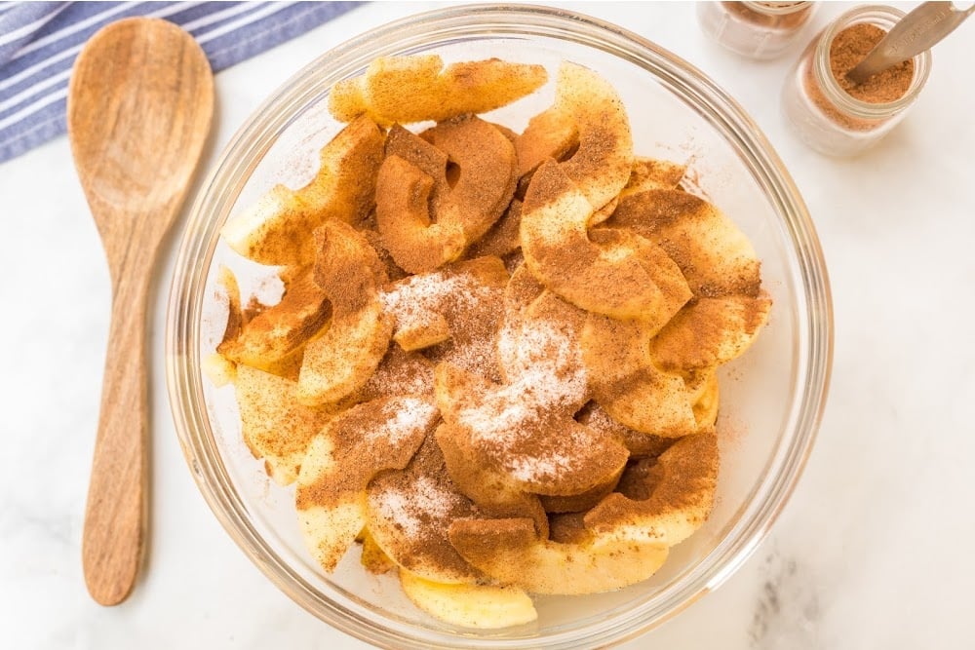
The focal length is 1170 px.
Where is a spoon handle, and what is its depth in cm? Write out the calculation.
Location: (119, 454)
Edge pixels: (110, 603), (136, 273)
Apparent span = √((136 − 110)² + (603 − 273)²) = 331 px
Actual span ≈ 14.5 cm
Distance from the camera = focal length × actual span ÷ apparent span = 1170 × 14.5 ÷ 331 = 51.3 cm
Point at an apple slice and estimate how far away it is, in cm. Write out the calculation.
Location: (554, 558)
Edge pixels: (450, 541), (655, 570)
Apparent span = √((655 − 450)² + (570 − 541)²) = 207 px
Actual span ≈ 7.4 cm
Distance from the camera = focal length × actual span ÷ apparent span = 1170 × 7.4 ÷ 207 = 41.8 cm
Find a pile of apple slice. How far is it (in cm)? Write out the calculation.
Location: (489, 340)
Edge pixels: (431, 56), (532, 617)
Apparent span = √((532 − 431)² + (617 − 56)²) = 570 px
Actual span ≈ 20.9 cm
Distance from the camera = focal length × actual span ÷ apparent span = 1170 × 20.9 ÷ 570 = 42.9 cm
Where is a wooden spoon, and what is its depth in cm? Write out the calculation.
Location: (131, 217)
Edge pixels: (111, 602), (140, 18)
Apparent span = √((140 − 111)² + (602 − 18)²) = 585 px
Actual span ≈ 25.6 cm
Distance from the camera = focal length × actual span ÷ apparent span = 1170 × 25.6 ÷ 585 = 51.2 cm
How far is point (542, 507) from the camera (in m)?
0.426
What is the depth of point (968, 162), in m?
0.503
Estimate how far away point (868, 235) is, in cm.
50.0
